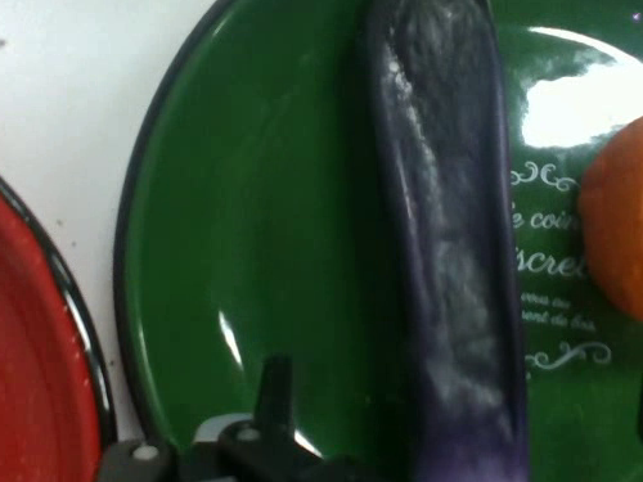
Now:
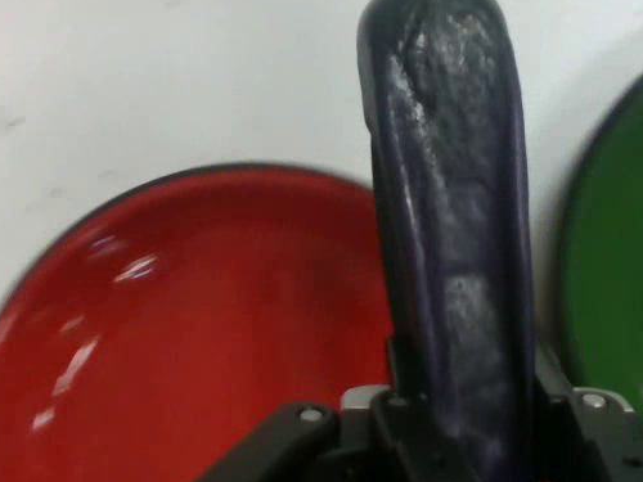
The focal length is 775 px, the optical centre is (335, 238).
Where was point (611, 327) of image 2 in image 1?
[207, 300]
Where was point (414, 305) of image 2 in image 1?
moved
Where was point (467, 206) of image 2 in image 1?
moved
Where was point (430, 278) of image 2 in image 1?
moved
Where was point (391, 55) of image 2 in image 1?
moved
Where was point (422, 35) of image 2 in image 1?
moved
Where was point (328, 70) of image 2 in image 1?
out of view
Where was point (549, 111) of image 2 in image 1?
[164, 26]
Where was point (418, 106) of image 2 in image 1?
moved
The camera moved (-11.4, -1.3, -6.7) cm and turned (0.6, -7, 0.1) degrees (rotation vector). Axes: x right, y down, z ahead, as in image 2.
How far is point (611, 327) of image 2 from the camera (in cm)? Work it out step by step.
In image 1: (207, 300)
Lens distortion: small
Corrected for the turn = (207, 300) rotated by (-0.6, 7, -0.1) degrees = (303, 307)
Disparity in x = 303 − 611 = -308 px
Pixels from centre = 303 − 335 = -32 px
Depth = (focal length × move right − pixels from centre × move ahead) / disparity = (775 × (-11.4) − (-32) × (-6.7)) / (-308) = (-8835 − 214.4) / (-308) = -9049.4 / (-308) = 29.4 cm
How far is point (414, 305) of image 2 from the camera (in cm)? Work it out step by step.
In image 1: it moved, so can't triangulate
Depth by eye ≈ 15.4 cm
